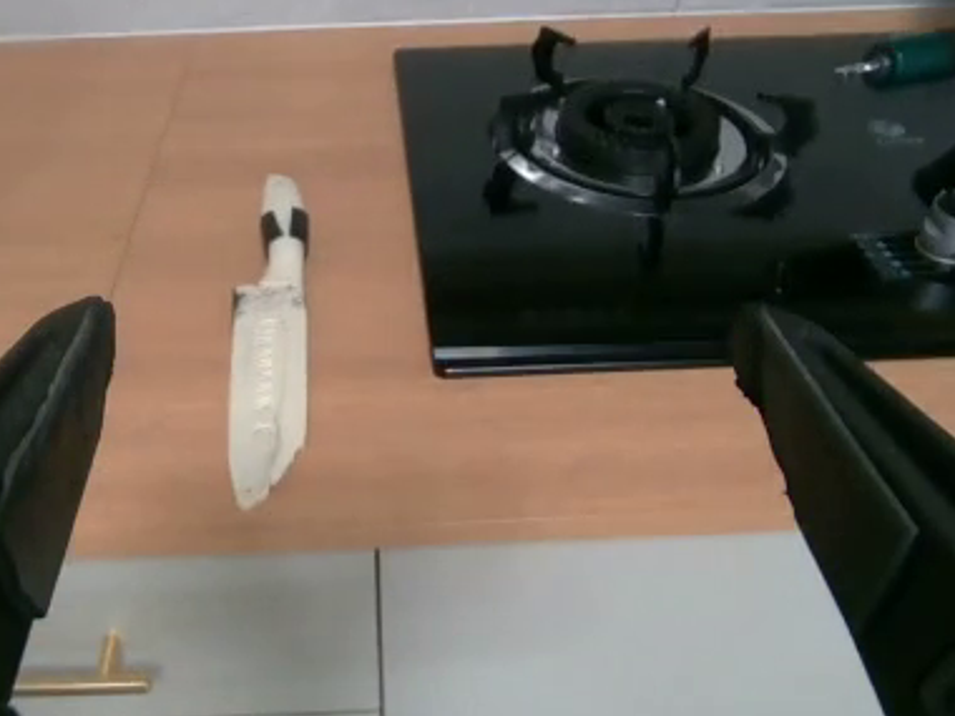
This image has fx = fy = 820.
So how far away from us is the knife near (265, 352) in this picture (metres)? 0.394 m.
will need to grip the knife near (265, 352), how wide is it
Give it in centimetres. 3.7 cm.
